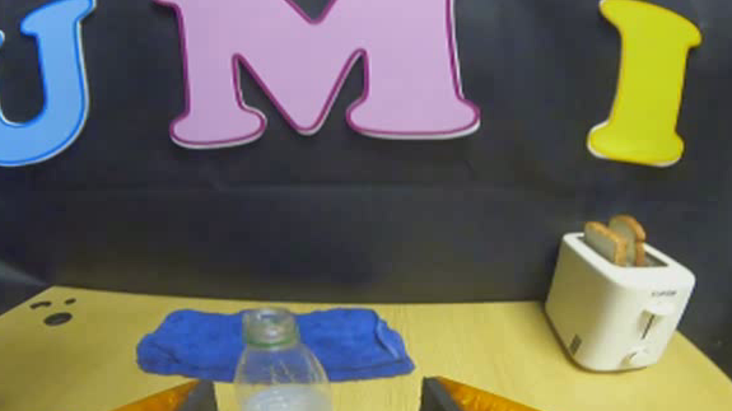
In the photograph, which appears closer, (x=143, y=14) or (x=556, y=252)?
(x=143, y=14)

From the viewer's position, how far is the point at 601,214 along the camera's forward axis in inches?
23.37

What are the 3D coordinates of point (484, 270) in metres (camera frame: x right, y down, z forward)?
(0.190, 0.112, 0.616)

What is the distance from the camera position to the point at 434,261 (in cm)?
60.4

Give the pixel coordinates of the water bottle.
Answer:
(287, 410)

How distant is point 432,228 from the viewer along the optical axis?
1.909ft

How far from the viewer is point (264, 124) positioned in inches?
20.10

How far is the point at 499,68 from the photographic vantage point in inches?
20.12

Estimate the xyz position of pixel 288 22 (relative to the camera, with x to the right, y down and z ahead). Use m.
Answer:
(-0.091, -0.272, 0.469)

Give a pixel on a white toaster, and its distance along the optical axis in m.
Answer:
(616, 302), 0.409 m

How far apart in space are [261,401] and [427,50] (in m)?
0.482

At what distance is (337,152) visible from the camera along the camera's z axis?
0.533 metres

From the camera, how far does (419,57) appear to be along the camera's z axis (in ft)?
1.623

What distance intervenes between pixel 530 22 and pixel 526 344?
20.54 inches

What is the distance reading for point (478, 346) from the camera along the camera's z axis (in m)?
0.524

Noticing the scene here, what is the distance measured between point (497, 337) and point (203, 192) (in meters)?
0.492

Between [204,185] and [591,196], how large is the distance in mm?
599
